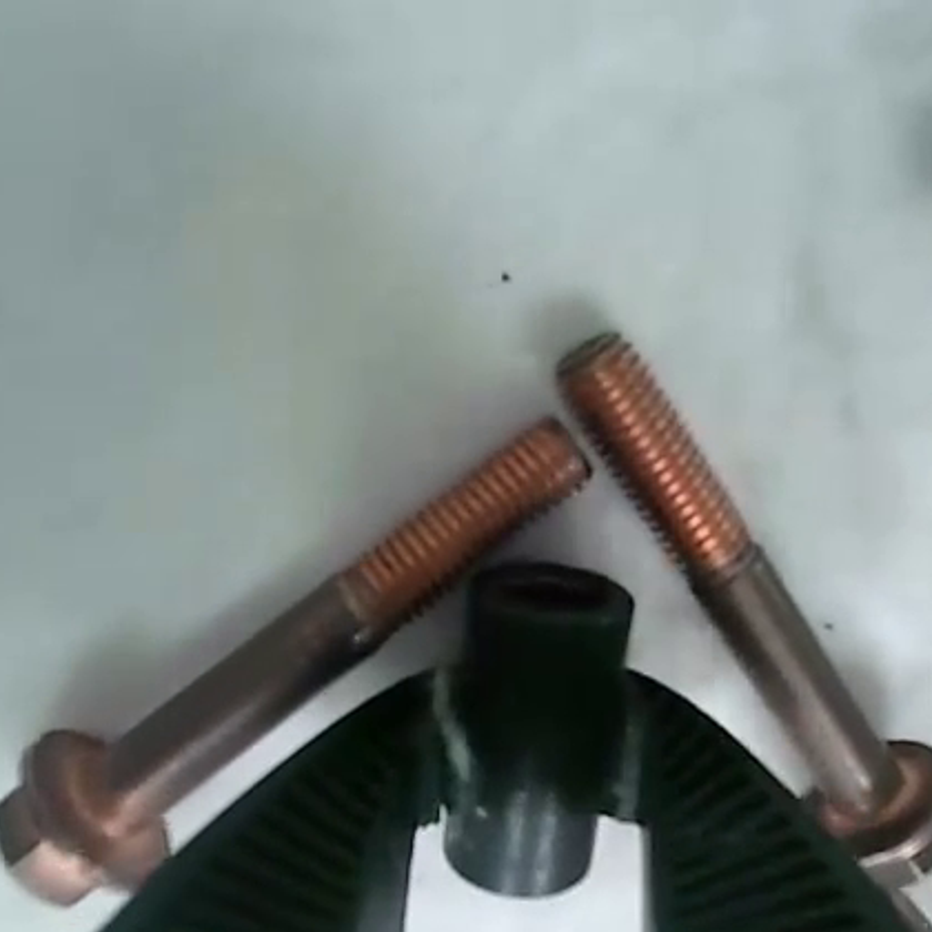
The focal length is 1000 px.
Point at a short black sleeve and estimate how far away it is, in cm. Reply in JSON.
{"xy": [538, 646], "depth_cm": 11.5}
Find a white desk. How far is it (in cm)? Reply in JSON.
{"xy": [160, 267], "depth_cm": 12.4}
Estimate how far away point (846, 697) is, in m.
0.145
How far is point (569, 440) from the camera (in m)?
0.135
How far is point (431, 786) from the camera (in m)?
0.123
